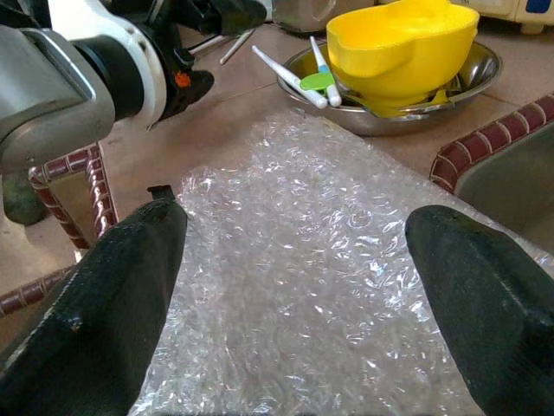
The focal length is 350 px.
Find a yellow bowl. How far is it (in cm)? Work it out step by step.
Location: (395, 51)
Edges: (330, 59), (470, 46)
Apparent size = √((470 - 330)² + (59 - 46)²) = 141 px
Real size ≈ 9.4 cm
Distance = focal length · real size / apparent size = 350 · 9.4 / 141 = 23.3 cm
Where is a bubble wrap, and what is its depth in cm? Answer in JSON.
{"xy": [300, 315], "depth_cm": 11.1}
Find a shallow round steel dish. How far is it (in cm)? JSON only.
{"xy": [481, 68], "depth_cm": 24.3}
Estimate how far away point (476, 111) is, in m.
0.248
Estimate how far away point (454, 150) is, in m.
0.221
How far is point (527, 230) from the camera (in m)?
0.315
